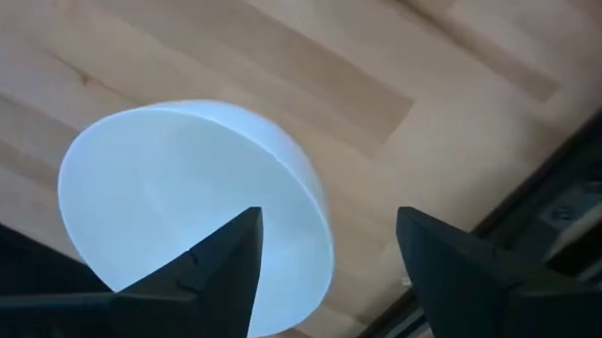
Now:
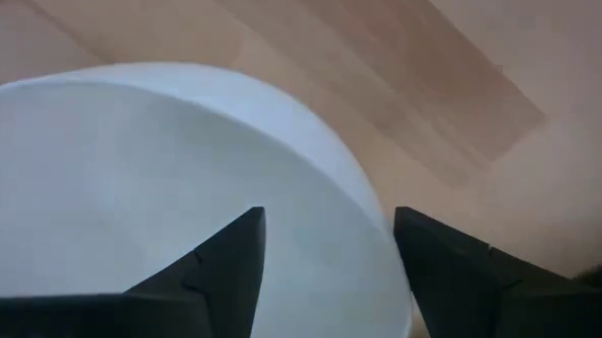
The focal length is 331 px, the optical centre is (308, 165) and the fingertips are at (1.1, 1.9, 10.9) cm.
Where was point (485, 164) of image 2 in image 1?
[384, 141]
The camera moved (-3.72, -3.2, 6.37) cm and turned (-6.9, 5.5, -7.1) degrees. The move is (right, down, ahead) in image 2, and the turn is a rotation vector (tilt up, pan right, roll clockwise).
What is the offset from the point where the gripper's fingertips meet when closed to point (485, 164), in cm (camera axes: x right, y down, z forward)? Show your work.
In image 1: (384, 141)
Lens distortion: small
With the camera's turn undone = (384, 141) rotated by (6.9, -5.5, 7.1) degrees = (357, 109)
Parallax in x = 357 - 485 = -128 px
Pixels from centre = 357 - 308 = 49 px
Depth = (focal length × move right - pixels from centre × move ahead) / parallax = (331 × (-3.72) - 49 × 6.37) / (-128) = (-1231.32 - 312.13) / (-128) = -1543.45 / (-128) = 12.1 cm
Right of the camera = (x - centre x) × depth / focal length = (485 - 308) × 12.1 / 331 = 6.5 cm
Down from the camera = (y - centre y) × depth / focal length = (164 - 165) × 12.1 / 331 = 0.0 cm
Offset = (right, down, depth) - fingertips = (6.5, 0.0, 12.1) - (1.1, 1.9, 10.9) = (5.4, -1.9, 1.2) cm
Between the fingers? no
